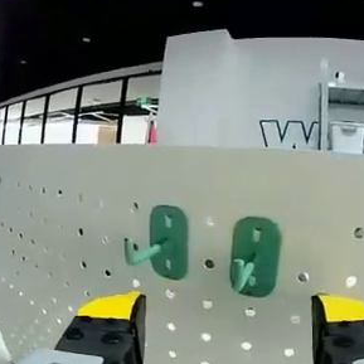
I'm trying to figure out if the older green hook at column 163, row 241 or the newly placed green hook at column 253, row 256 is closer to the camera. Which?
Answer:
the newly placed green hook
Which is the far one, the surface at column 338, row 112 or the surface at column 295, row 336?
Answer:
the surface at column 338, row 112
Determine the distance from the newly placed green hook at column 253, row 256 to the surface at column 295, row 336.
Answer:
~0.06 meters
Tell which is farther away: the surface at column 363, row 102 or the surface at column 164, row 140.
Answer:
the surface at column 164, row 140
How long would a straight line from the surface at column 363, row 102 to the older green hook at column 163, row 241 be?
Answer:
~2.45 meters
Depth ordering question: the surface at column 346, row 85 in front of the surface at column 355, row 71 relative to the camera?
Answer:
yes
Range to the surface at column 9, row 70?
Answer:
~3.66 meters
